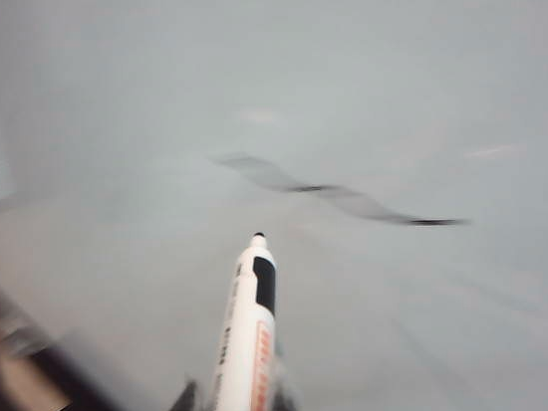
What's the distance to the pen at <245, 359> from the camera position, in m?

Depth: 0.107 meters.

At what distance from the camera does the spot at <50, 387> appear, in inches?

22.8 inches or so.

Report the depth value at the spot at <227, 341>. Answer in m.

I'd say 0.115 meters.

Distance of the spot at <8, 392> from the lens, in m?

It's roughly 0.873 meters from the lens.

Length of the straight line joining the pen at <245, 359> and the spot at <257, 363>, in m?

Straight line: 0.003 meters.

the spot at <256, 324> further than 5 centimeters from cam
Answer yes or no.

Yes.

